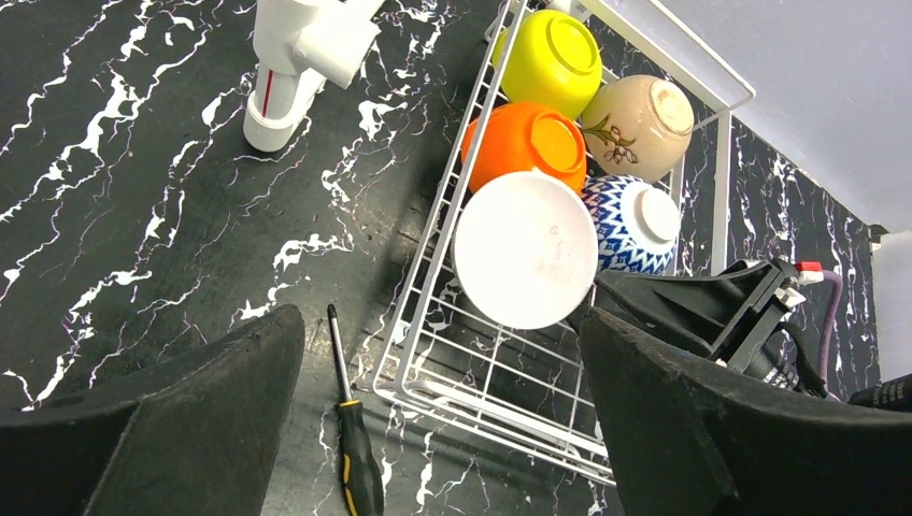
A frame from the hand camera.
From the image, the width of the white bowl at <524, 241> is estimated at 113 millimeters.
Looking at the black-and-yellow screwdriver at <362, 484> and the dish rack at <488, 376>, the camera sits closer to the black-and-yellow screwdriver.
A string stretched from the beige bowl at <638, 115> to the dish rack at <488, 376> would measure 276 millimeters.
